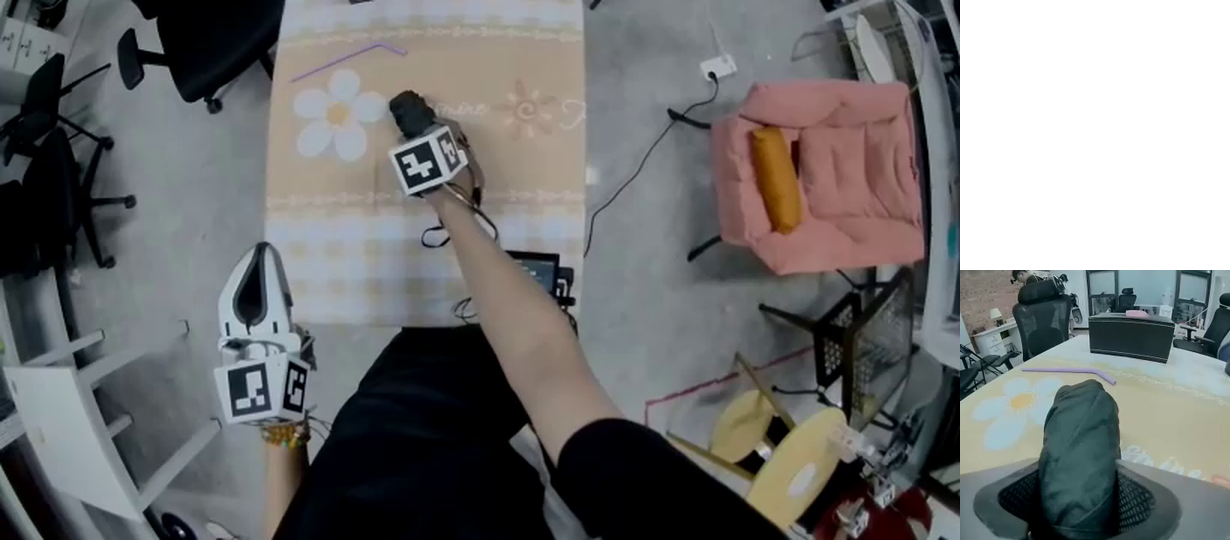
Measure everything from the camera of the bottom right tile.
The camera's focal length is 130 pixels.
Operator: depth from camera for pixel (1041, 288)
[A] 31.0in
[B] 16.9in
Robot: A
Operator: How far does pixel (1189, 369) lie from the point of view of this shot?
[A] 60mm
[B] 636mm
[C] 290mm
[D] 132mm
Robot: C
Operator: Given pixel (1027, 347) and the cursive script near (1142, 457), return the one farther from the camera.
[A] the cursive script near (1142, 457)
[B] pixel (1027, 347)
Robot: B
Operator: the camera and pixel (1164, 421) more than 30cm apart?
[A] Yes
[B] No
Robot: B
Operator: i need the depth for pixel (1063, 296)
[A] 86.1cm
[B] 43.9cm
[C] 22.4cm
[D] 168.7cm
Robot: A
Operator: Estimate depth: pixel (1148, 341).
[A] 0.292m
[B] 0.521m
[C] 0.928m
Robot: A
